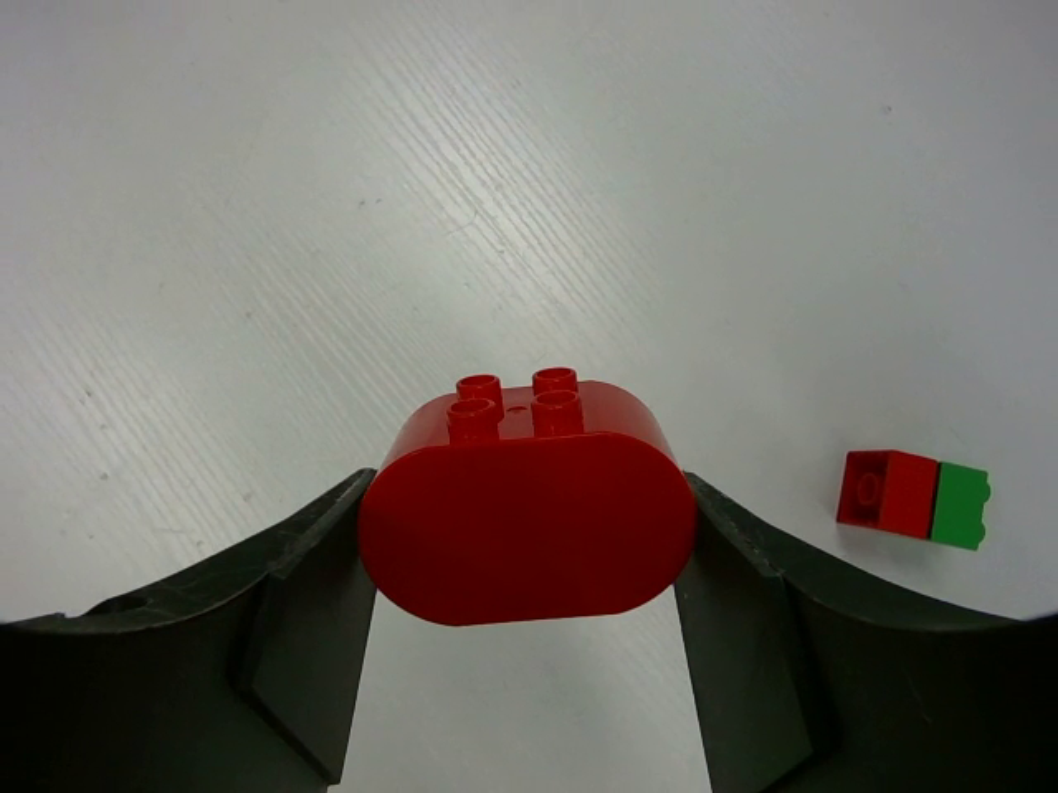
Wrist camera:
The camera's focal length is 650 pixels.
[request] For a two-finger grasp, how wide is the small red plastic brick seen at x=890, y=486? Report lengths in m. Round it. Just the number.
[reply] 0.03
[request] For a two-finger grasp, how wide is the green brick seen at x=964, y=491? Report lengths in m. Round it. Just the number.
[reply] 0.02
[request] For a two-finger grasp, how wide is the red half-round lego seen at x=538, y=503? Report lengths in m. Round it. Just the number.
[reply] 0.06
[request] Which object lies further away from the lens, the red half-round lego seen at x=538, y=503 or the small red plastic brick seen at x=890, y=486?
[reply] small red plastic brick
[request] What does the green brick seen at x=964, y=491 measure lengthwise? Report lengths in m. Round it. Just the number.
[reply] 0.03
